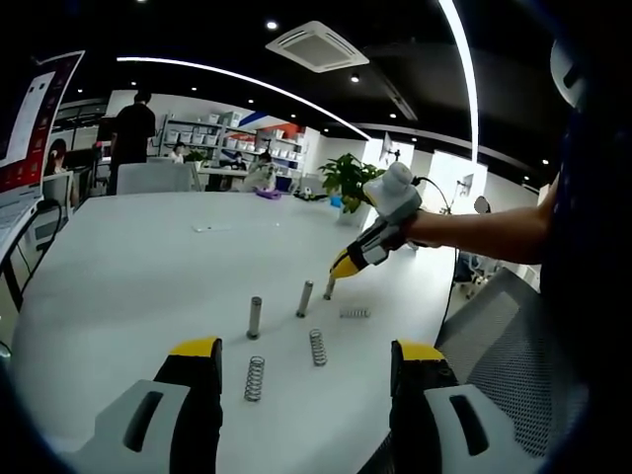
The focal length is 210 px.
farther object (the surface at (272, 83) | the surface at (216, 128)): The surface at (216, 128).
the surface at (282, 150) depth estimate: 6.23 m.
depth of the surface at (483, 179): 3.69 m.
the surface at (344, 141) z distance from camera: 6.31 m.
the surface at (298, 117) distance to camera: 5.96 m.
the surface at (405, 338) distance from viewpoint: 0.29 m.
the surface at (282, 150) / the surface at (405, 338) distance: 6.84 m.
